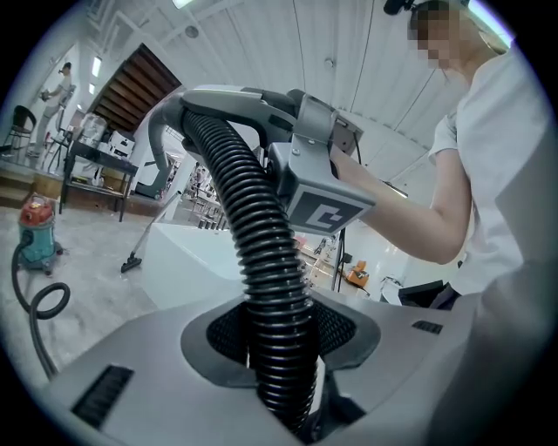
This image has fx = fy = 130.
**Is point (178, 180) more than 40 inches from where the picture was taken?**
Yes

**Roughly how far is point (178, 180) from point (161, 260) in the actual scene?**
Estimated: 2537 millimetres.

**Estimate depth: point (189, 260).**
Estimated at 630 millimetres.

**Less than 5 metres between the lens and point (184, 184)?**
Yes

